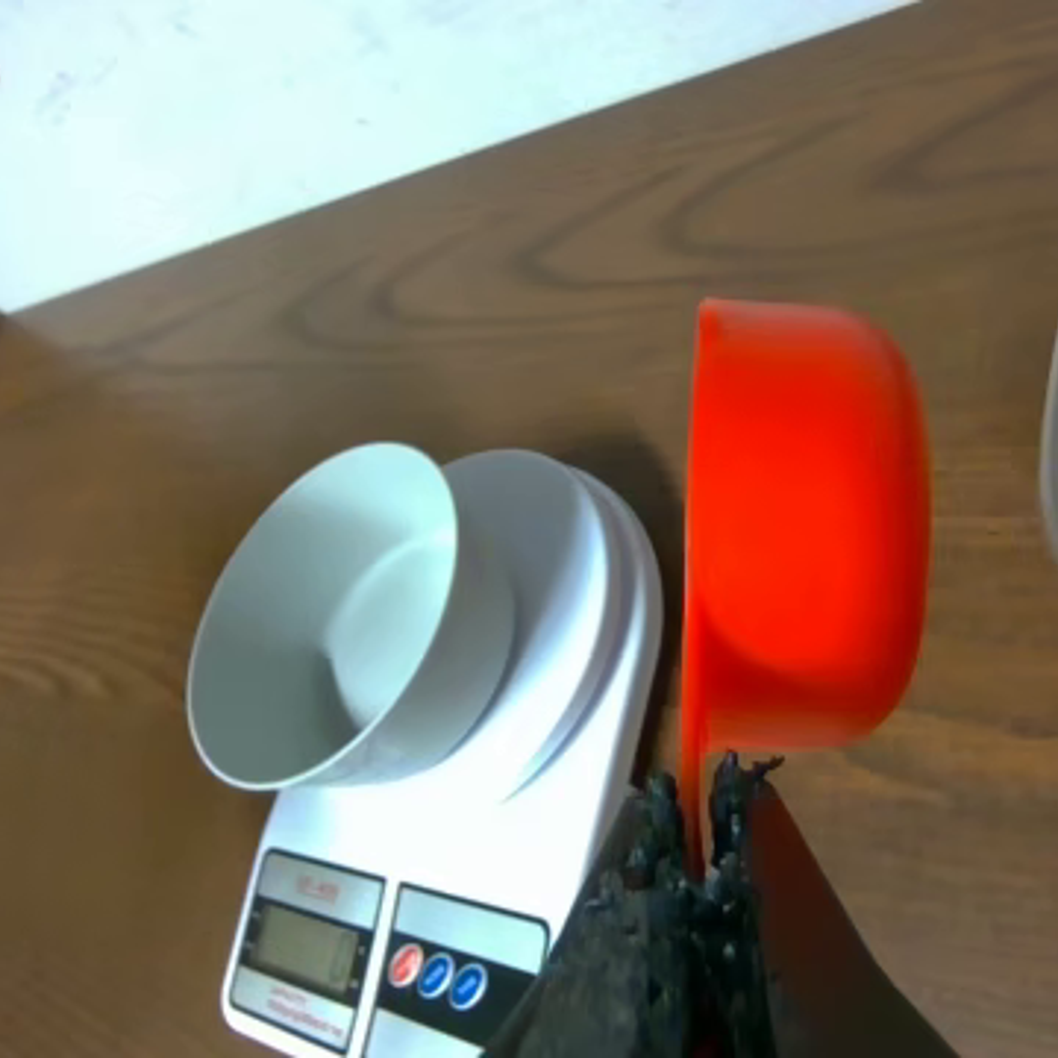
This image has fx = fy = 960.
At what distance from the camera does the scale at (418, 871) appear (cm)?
31.5 centimeters

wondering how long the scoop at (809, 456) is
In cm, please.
4.7 centimeters

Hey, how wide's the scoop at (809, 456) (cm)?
2.4 centimeters

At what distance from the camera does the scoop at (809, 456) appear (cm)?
9.3 centimeters

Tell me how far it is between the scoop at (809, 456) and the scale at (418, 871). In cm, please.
27.2 centimeters

